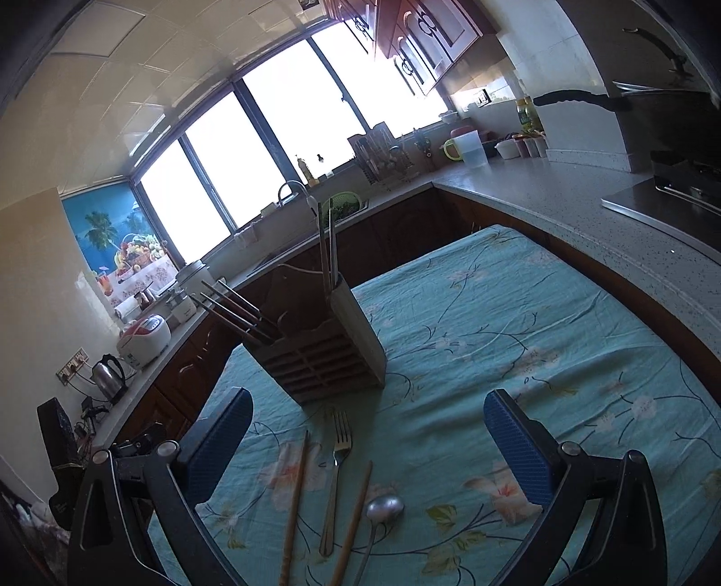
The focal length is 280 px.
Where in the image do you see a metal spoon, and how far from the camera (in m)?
(381,510), 0.200 m

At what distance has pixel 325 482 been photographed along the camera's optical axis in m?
0.256

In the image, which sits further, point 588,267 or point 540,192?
point 540,192

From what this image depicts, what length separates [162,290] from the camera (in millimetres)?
1787

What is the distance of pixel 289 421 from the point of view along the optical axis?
1.214 feet

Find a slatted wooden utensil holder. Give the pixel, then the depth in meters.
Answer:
(323,346), 0.322 meters

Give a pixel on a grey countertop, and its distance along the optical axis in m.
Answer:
(563, 203), 0.385 m

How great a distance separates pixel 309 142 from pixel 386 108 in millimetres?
608

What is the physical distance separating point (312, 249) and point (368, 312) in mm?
956

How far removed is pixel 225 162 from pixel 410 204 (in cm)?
153.5

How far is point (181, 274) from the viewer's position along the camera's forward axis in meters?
1.661

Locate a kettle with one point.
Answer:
(108, 372)

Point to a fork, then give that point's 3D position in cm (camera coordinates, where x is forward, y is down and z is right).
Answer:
(337, 469), at (26.3, 17.3, -3.1)

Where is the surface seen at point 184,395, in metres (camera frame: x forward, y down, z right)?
(1.063, 0.412, -0.863)

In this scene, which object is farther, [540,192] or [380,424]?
[540,192]

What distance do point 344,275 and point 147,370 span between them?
45.31 inches

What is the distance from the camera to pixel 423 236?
135.3 centimetres

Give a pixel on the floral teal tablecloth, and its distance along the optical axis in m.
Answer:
(517, 323), 0.310 m

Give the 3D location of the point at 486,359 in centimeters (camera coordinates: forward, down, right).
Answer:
(29.2, 5.7, 13.7)

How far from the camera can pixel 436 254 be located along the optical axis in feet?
1.950

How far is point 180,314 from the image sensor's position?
1.469m

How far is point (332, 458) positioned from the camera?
0.282 metres

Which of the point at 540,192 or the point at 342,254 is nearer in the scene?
the point at 540,192
